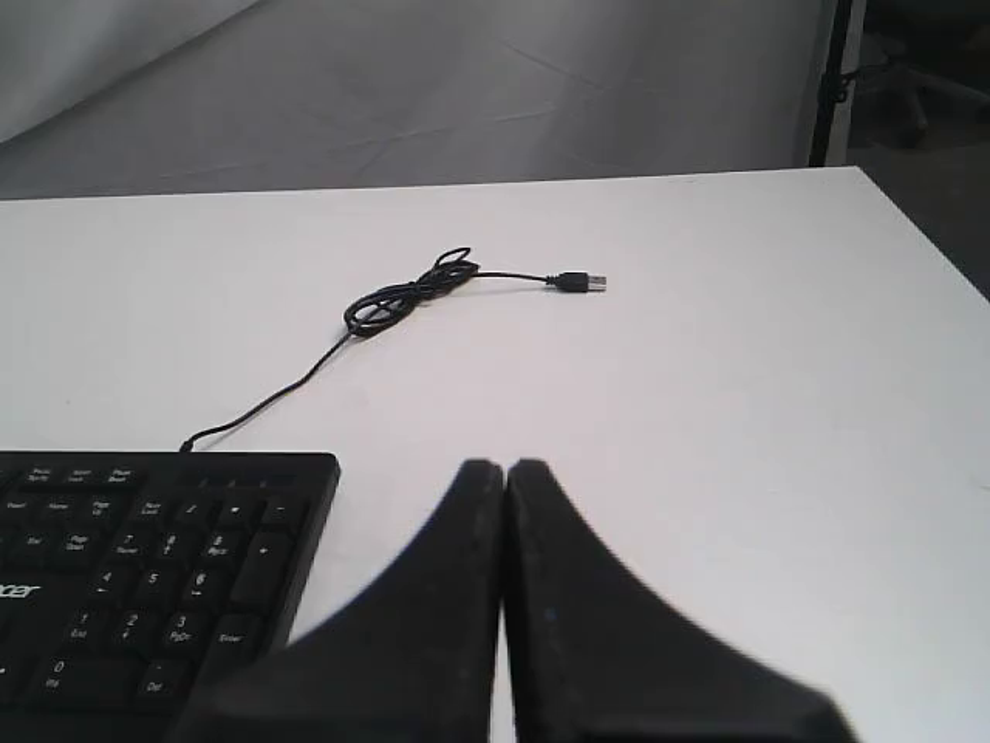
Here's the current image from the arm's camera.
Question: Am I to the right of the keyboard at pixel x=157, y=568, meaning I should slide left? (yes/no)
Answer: yes

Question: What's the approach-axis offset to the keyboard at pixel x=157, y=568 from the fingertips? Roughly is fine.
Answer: 16 cm

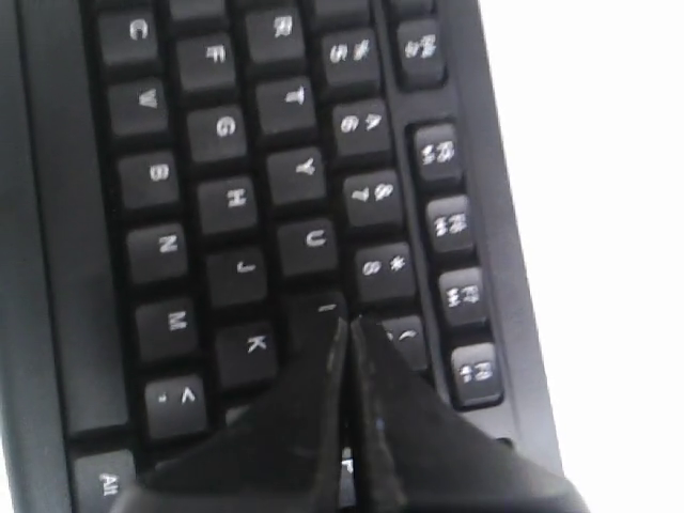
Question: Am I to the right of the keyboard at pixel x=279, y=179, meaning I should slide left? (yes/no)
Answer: yes

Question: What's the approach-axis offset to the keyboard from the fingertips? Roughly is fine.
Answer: 3 cm

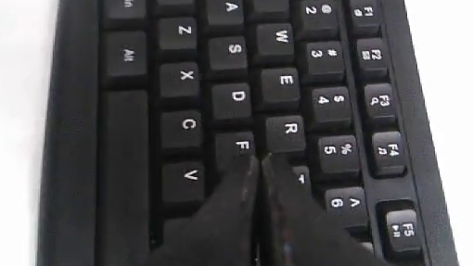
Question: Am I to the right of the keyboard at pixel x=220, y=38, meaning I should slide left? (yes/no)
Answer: yes

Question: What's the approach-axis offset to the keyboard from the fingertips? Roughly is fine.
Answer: 7 cm

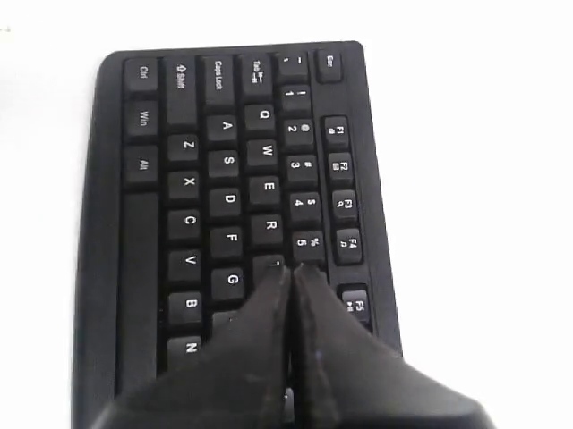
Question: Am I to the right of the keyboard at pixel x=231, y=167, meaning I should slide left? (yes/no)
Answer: yes

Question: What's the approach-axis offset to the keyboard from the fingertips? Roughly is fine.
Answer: 10 cm

